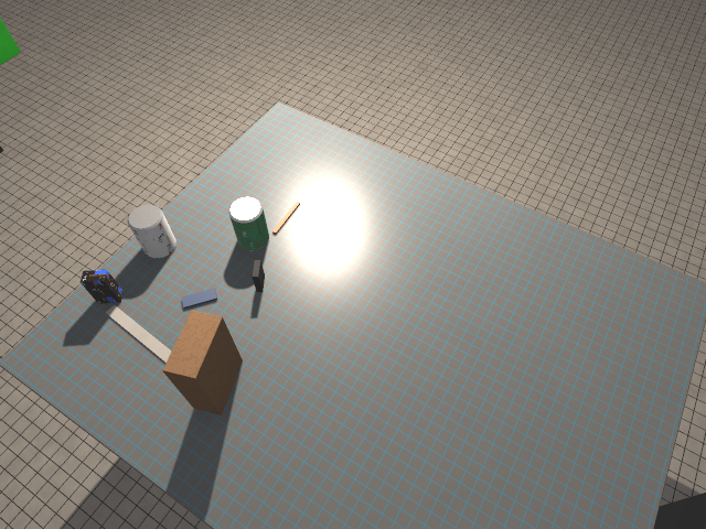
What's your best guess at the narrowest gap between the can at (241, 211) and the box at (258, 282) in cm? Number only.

6.8

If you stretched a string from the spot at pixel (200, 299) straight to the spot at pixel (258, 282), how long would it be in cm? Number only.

13.5

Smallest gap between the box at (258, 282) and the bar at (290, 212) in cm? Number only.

11.6

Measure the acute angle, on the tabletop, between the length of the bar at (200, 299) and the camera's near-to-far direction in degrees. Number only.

71

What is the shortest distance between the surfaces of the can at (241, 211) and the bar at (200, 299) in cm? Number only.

11.9

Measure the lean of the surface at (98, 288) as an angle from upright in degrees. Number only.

0

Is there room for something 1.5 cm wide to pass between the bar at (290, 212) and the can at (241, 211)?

No

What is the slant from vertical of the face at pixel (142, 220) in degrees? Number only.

90

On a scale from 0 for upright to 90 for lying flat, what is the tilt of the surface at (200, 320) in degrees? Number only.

90

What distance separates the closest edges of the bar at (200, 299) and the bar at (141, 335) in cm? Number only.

8.3

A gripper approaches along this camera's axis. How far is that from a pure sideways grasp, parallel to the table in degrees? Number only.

56

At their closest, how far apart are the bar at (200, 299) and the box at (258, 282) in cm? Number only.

8.5

